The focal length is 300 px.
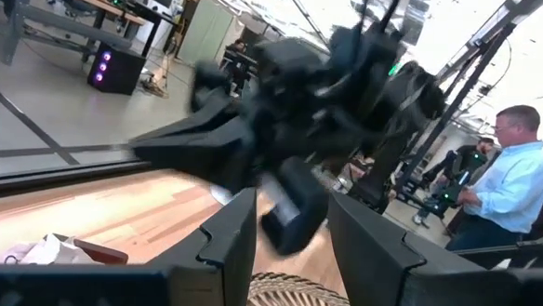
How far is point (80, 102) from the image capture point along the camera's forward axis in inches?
109.31

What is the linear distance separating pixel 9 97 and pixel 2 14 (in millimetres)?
1148

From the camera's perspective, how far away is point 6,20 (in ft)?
9.186

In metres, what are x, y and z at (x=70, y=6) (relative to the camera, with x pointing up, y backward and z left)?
(1.640, -3.353, 2.263)

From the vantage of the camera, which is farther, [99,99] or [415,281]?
[99,99]

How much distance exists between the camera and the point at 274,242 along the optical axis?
0.638 ft

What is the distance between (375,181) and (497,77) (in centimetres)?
394.8

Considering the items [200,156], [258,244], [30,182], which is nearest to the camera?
[200,156]

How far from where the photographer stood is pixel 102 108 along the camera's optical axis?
2.916 metres

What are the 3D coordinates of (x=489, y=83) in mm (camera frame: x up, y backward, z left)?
(849, -3629, -2652)

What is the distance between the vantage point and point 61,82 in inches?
118.01

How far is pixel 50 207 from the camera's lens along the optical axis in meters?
0.362

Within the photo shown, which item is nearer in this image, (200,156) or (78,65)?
(200,156)

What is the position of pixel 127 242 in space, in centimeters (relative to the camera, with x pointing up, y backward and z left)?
(-11.1, -37.3, 17.9)

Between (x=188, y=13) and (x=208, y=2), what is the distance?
36.2 cm

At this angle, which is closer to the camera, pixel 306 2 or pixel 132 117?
pixel 132 117

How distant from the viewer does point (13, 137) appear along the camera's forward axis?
1857 mm

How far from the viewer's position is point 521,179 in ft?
5.190

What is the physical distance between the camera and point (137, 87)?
3.962 meters

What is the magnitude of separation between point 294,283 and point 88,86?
3.549m

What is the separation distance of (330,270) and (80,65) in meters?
4.230

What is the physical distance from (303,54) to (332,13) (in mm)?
4713

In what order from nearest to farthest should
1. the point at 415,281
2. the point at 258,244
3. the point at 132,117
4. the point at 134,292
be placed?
the point at 134,292, the point at 415,281, the point at 258,244, the point at 132,117
